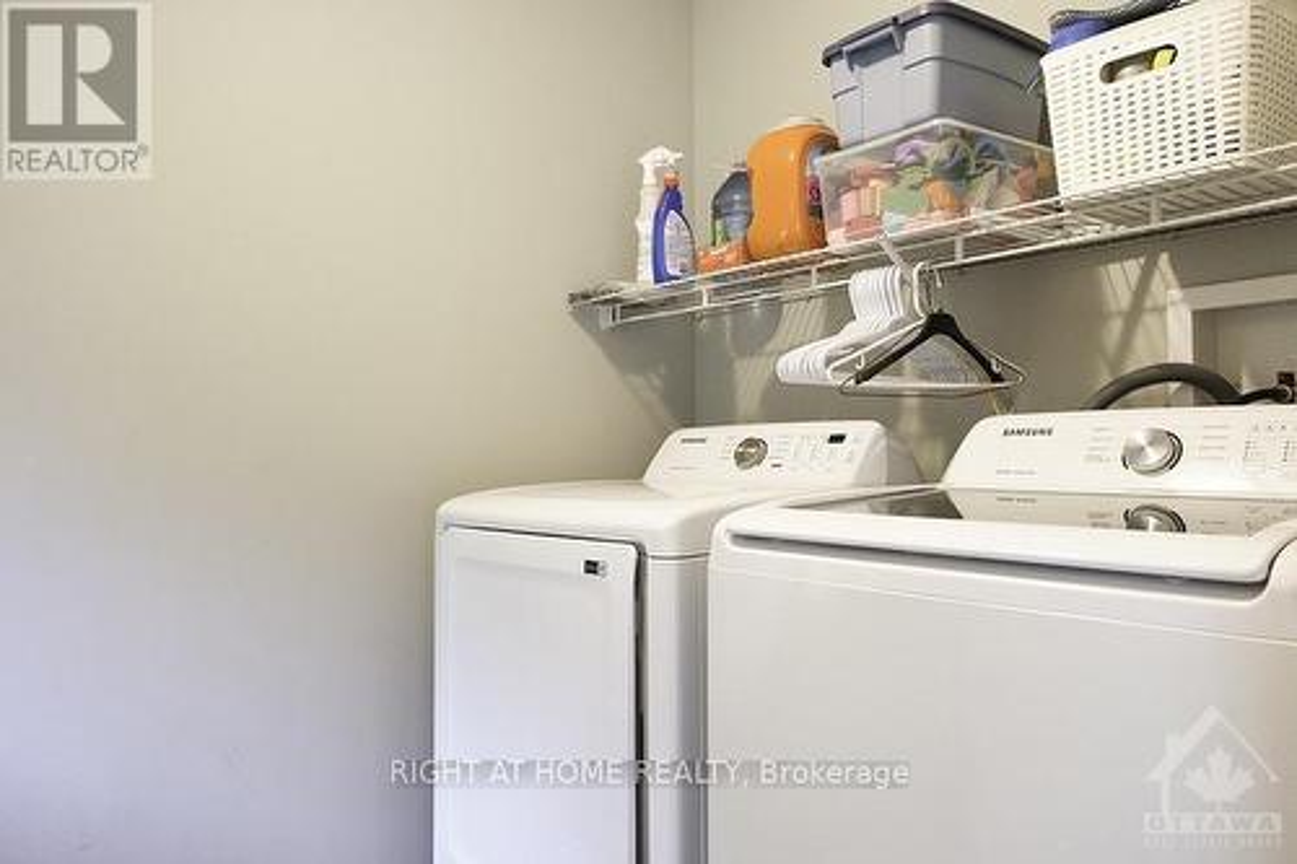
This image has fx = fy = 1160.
How much does the plastic storage bin at pixel 929,180 measure along its longest side (meters)? Round it. Answer: 0.4 m
Guess how far the plastic storage bin at pixel 929,180 is from the lens. (Unit: meters) Round it. Answer: 2.1 m
How long is the orange container at pixel 787,188 from one end to the other (meters)? Round it. Answer: 0.3 m
